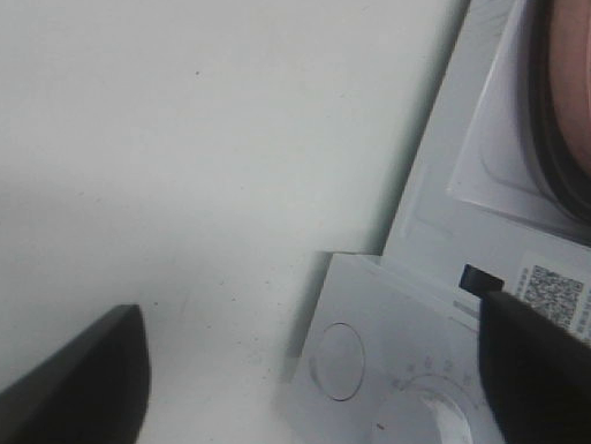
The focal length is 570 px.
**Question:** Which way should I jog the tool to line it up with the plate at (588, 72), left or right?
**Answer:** It's right for the plate at (588, 72).

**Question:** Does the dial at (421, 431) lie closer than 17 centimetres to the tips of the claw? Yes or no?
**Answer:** yes

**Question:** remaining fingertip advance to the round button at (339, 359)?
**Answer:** I'd say 12.8 centimetres.

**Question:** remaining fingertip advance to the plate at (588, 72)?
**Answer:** 15.4 centimetres more.

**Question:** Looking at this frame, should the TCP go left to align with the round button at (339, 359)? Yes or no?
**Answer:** no

